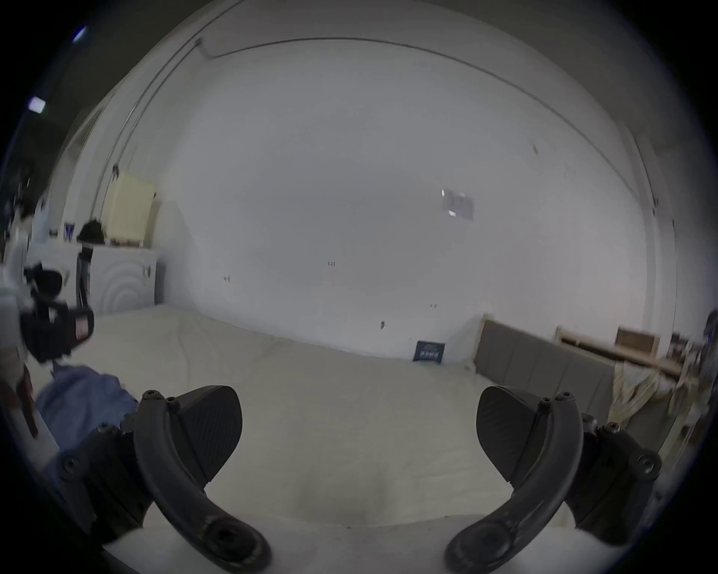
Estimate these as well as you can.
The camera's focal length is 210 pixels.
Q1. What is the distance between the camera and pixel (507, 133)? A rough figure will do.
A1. Pixel (507, 133) sits about 110 cm away.

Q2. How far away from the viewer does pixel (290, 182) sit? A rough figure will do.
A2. It's 114 cm away.

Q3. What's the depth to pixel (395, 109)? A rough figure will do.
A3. Roughly 110 cm.

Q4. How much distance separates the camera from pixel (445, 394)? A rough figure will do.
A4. It's roughly 75 cm from the lens.

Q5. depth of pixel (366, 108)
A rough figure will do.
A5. The camera is 110 cm from pixel (366, 108).

